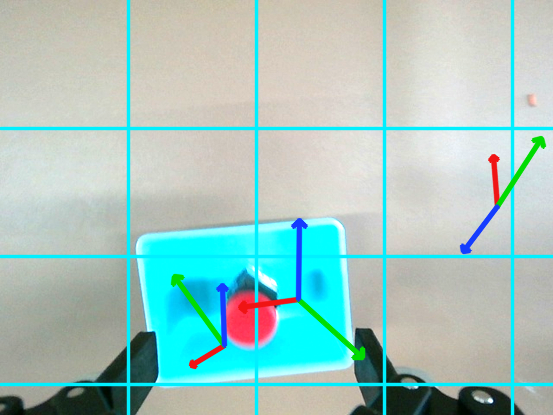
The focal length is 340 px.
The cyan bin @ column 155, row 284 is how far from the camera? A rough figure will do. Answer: 26 cm
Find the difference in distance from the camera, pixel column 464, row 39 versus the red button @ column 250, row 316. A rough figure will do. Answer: 6 cm
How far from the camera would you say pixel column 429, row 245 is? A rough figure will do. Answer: 31 cm
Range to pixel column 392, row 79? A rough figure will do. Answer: 30 cm
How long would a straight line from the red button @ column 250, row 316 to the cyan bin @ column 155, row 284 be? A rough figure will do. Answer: 8 cm
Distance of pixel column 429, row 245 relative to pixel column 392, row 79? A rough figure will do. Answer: 16 cm
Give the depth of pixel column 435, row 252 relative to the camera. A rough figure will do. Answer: 32 cm
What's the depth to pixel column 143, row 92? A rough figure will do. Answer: 29 cm
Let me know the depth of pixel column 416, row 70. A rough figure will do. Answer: 30 cm
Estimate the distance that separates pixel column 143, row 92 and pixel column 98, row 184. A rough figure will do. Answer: 9 cm
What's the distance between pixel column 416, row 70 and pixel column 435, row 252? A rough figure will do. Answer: 17 cm
